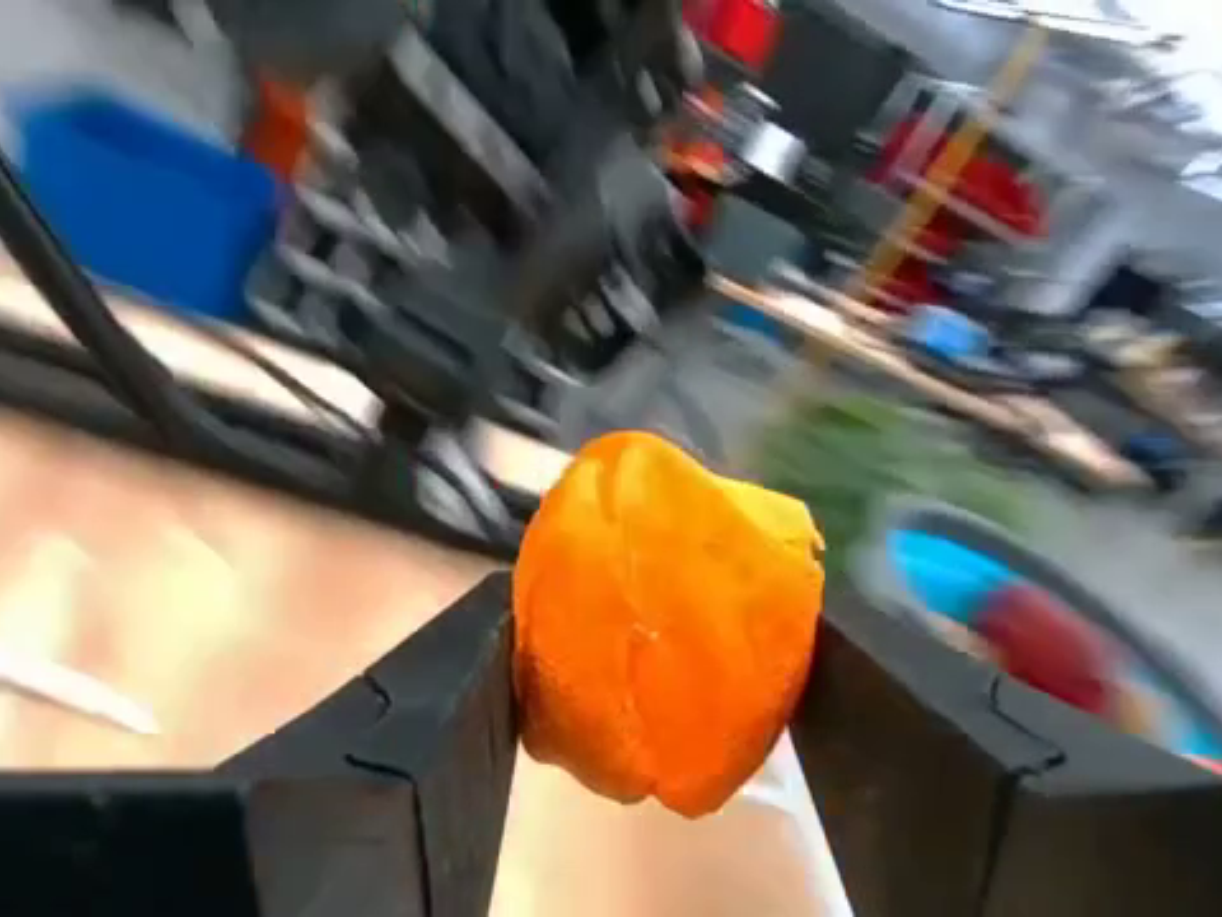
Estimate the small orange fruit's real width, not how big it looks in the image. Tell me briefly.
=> I'd estimate 3.3 centimetres.
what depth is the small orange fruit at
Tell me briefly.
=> The depth is 8.6 centimetres.
